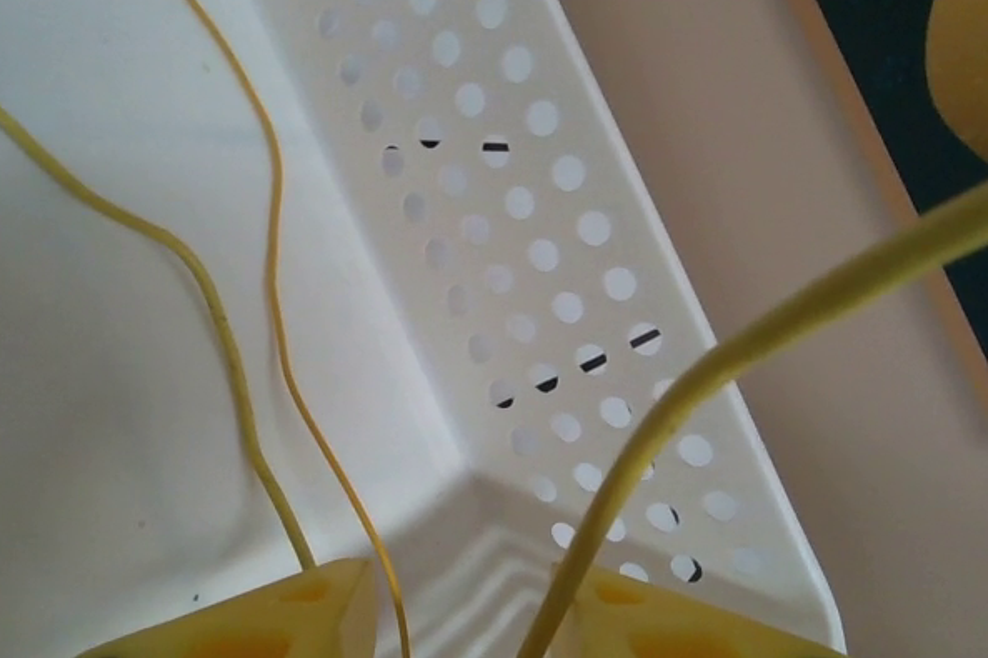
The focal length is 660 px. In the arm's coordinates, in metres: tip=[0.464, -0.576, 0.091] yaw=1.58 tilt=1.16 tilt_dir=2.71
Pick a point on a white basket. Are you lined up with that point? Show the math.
White basket: pixel (467, 272)
Going straight down, the gripper lands at: (229, 631)
Error right in the picture ~ 0.036 m
Error up in the picture ~ 0.093 m
Picture right, in the arm's axes = (cos(yaw), sin(yaw)) = (cos(1.58), sin(1.58)) = (-0.009, 1.000)
Picture up, in the arm's axes = (-sin(yaw), cos(yaw)) = (-1.000, -0.009)
Move = error right * picture right + error up * picture up = 0.036 * (-0.009, 1.000) + 0.093 * (-1.000, -0.009) = (-0.093, 0.035) m
Target = tip + move = (0.464, -0.576) + (-0.093, 0.035) = (0.371, -0.541) m
Length of the move = sqrt((-0.093)**2 + 0.035**2) = 0.099 m
Lined up (within 0.02 m)? 0.099 >= 0.02, so no
